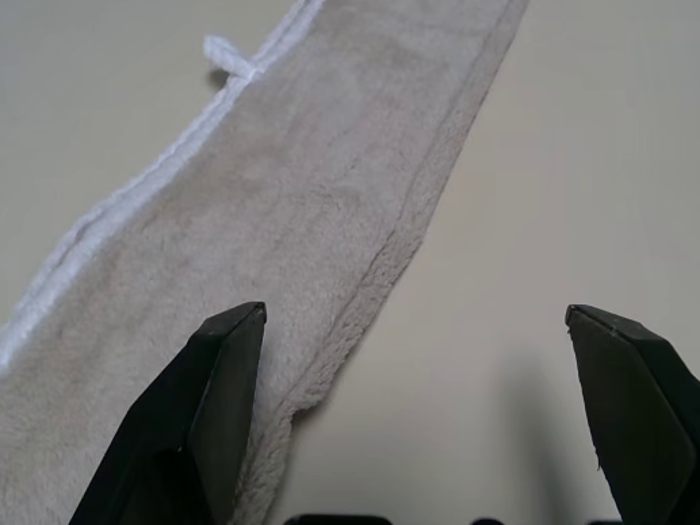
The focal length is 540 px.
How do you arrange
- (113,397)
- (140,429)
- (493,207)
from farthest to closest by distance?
(493,207) → (113,397) → (140,429)

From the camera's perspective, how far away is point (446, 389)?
0.546 feet

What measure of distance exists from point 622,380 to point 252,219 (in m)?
0.131

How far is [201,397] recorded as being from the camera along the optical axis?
8.7cm

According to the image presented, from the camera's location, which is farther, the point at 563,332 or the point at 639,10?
the point at 639,10

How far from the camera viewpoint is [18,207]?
0.742 ft

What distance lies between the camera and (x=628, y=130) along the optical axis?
21.7 cm

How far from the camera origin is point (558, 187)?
0.206m

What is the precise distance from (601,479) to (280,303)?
0.106 metres

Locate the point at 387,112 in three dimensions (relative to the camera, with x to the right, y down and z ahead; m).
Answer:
(0.015, -0.061, 0.218)

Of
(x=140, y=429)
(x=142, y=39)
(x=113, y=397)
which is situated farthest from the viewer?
(x=142, y=39)

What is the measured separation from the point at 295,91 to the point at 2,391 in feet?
0.497

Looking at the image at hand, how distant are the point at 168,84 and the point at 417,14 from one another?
0.124 m

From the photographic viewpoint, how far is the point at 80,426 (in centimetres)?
14.3

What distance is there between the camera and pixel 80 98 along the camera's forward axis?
0.263 m

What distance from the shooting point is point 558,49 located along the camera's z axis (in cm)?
25.5

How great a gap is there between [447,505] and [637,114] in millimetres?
178

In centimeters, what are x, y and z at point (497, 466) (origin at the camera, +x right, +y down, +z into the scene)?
(4.2, 5.8, 15.0)

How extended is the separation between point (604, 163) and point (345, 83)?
0.111m

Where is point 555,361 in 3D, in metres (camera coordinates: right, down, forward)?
(0.064, 0.031, 0.165)

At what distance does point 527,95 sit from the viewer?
0.239m

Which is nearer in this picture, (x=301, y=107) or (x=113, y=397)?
(x=113, y=397)

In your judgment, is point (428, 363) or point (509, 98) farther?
point (509, 98)
